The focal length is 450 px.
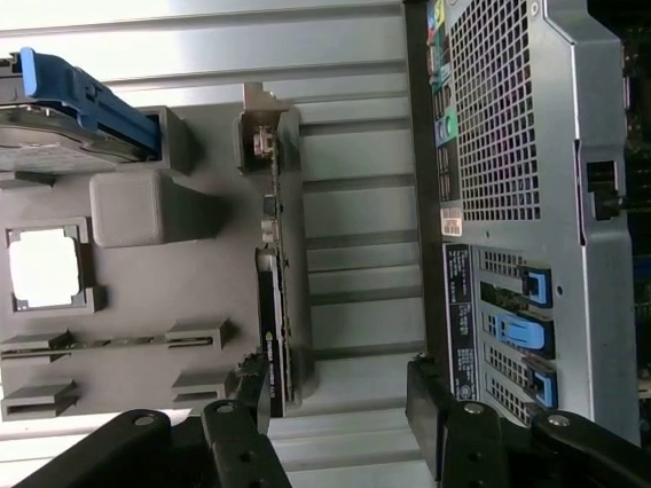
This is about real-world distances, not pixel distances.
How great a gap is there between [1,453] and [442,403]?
1.151 feet

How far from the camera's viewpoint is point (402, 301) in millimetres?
320

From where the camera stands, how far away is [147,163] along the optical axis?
0.27 metres

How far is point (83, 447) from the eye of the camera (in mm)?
89

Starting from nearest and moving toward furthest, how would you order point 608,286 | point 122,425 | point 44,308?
point 122,425, point 608,286, point 44,308

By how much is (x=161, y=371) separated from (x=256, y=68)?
22.0 centimetres

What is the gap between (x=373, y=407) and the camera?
0.32 m

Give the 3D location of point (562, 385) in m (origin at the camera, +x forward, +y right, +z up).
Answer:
(0.172, 0.089, -0.054)

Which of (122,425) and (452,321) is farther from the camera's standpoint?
(452,321)

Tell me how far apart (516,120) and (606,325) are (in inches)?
3.53

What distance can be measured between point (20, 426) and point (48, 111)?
0.27m

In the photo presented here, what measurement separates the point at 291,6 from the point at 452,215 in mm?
180

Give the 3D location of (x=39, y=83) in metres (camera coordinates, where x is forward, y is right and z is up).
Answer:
(0.146, -0.095, 0.054)

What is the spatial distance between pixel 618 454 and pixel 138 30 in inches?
13.51

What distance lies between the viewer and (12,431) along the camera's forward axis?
1.042 ft

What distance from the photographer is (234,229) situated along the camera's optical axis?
1.011 ft

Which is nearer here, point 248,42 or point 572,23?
point 572,23

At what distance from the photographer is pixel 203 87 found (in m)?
0.31

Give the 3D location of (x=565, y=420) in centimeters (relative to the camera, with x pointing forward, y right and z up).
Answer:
(10.3, 5.5, -4.0)

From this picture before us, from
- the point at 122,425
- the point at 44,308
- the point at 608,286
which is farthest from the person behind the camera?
the point at 44,308

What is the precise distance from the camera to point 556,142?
0.532ft

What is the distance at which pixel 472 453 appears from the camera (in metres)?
0.09

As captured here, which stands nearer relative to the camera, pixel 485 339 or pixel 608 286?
pixel 608 286
